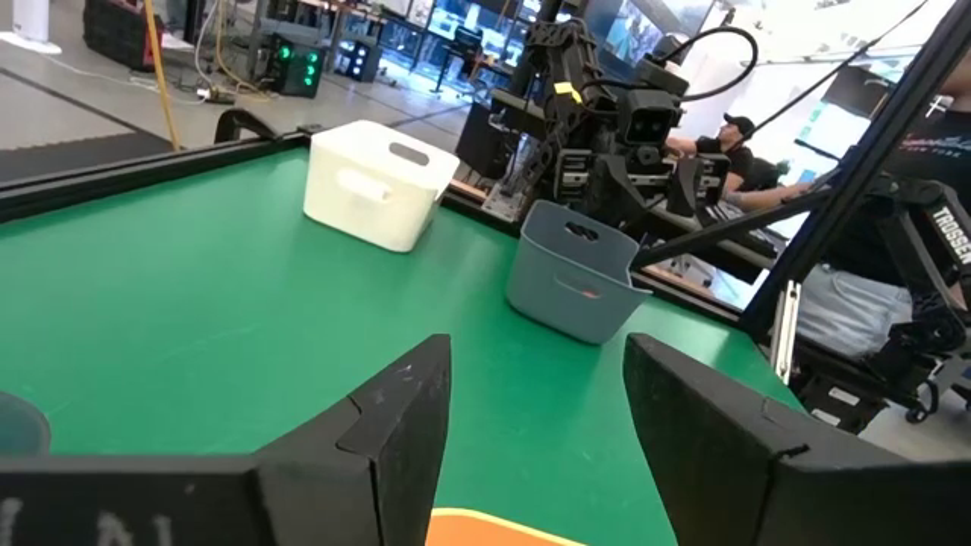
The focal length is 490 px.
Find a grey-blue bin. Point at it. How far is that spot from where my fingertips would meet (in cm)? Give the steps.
Where the fingertips would meet: at (535, 363), depth: about 11.0 cm
Grey-blue bin: at (571, 290), depth: about 48.9 cm
Ahead = object depth - fingertip depth = 48.9 - 11.0 = 37.9 cm
Right of the fingertips: about 7.1 cm
Down from the fingertips: about -0.6 cm
Distance = sqrt(ahead^2 + right^2 + down^2) = sqrt(37.9^2 + 7.1^2 + (-0.6)^2) = 38.6 cm
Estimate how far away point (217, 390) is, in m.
0.282
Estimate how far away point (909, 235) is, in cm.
64.7
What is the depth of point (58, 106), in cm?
256.5
